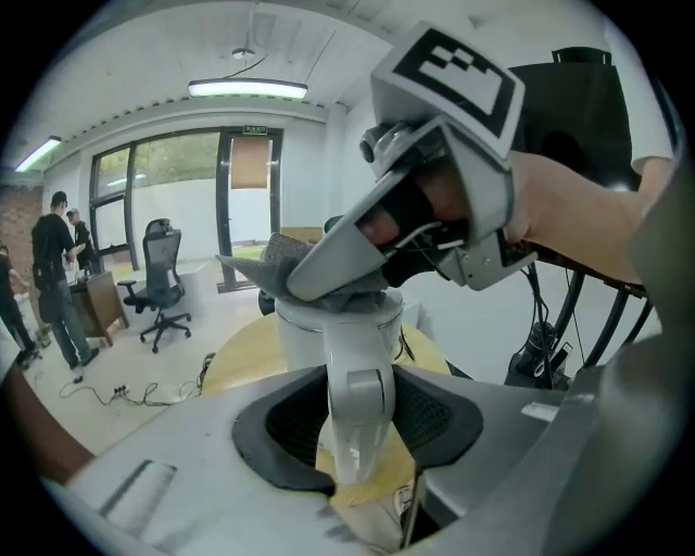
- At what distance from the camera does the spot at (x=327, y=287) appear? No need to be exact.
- 12 centimeters
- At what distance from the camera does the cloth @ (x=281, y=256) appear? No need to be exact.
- 13 centimeters
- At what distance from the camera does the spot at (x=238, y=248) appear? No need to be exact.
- 218 centimeters
